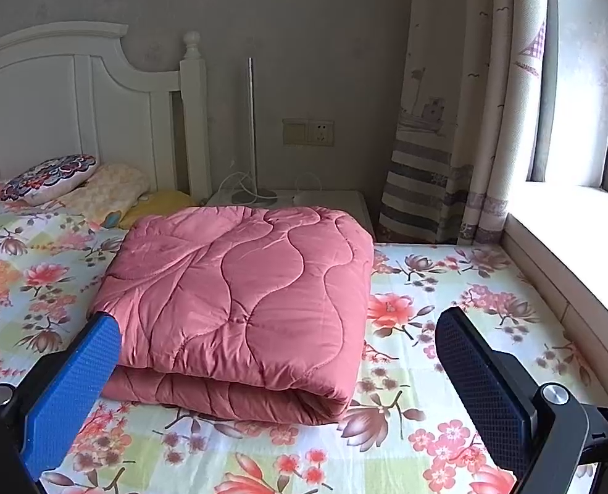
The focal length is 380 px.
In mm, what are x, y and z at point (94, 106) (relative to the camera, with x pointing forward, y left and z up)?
(1131, 736, 484)

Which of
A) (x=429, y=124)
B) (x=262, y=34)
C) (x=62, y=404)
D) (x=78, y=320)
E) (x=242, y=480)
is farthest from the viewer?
(x=262, y=34)

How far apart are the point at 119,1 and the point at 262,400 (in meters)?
1.334

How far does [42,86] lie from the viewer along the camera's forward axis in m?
1.091

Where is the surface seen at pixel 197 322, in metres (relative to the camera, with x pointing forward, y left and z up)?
(0.265, 0.076, -0.055)

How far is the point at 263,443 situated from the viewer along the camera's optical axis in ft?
0.943

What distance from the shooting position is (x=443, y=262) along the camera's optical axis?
1.880ft

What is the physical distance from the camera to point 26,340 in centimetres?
36.4

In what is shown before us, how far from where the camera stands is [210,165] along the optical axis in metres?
1.248

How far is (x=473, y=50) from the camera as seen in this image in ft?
2.057

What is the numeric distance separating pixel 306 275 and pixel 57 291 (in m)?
0.388

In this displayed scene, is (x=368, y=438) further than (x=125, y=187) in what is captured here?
No

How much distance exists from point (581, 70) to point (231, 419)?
94.7cm

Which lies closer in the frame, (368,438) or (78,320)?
(368,438)

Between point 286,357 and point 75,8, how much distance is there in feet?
4.710

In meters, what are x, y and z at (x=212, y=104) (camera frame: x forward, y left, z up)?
(1.164, 0.298, 0.465)

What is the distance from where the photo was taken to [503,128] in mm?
536

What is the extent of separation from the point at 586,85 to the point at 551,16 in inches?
7.20

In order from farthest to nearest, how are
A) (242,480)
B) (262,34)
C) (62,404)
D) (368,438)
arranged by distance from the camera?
(262,34) > (368,438) > (242,480) > (62,404)

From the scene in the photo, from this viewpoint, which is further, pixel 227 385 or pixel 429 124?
pixel 429 124

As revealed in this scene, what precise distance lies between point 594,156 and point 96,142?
1.550 metres

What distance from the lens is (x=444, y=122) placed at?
847mm

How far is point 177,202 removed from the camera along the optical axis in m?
1.164
